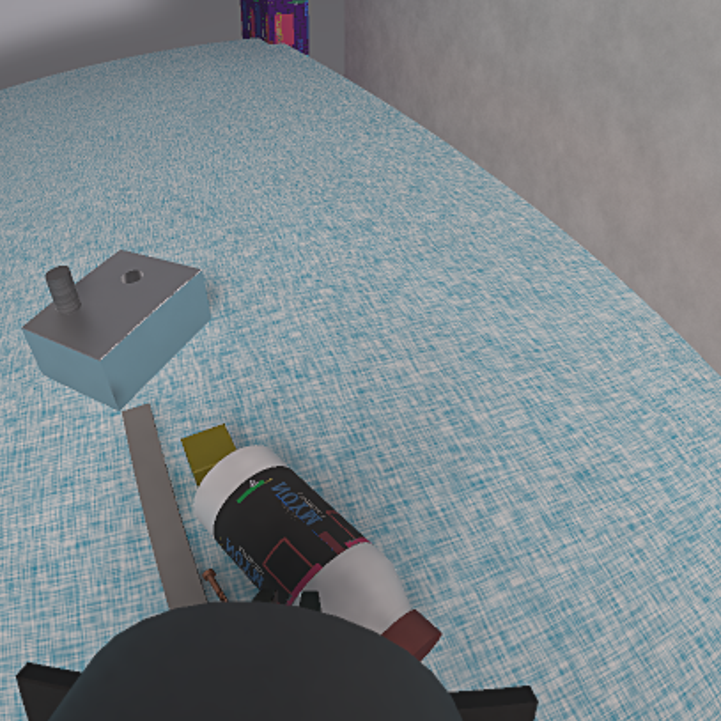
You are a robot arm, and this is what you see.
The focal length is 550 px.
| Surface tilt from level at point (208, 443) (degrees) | 0 |
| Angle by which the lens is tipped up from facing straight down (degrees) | 48 |
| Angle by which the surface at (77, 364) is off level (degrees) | 90 |
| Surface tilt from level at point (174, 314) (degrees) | 90 |
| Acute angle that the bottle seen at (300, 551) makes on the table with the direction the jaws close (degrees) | 47 |
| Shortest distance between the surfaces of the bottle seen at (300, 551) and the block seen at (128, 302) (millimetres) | 102 |
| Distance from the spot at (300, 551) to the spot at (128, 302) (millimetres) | 193 |
